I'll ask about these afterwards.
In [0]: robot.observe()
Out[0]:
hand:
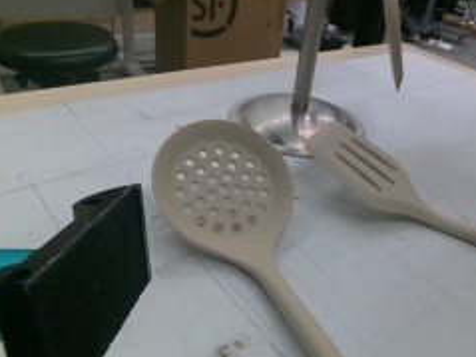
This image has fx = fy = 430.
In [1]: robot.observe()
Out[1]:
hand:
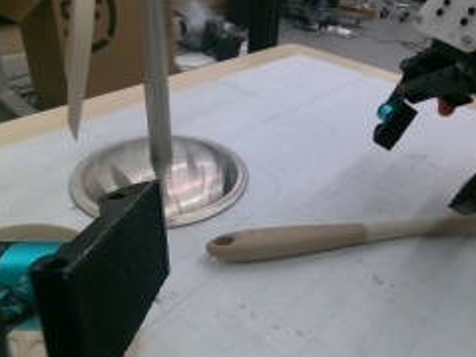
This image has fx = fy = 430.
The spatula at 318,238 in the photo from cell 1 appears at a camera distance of 0.30 m.
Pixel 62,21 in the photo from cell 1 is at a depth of 1.59 m.
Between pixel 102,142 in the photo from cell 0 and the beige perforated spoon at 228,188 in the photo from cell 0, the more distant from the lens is pixel 102,142 in the photo from cell 0.
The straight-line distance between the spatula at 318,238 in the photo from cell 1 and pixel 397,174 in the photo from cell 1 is 0.15 m.
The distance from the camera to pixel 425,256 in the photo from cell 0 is 0.31 m.
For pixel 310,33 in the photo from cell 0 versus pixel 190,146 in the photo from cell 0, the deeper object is pixel 310,33 in the photo from cell 0.
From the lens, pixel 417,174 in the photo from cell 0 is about 0.40 m away.
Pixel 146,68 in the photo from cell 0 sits 2.24 m from the camera.
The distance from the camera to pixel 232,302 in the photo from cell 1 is 0.27 m.
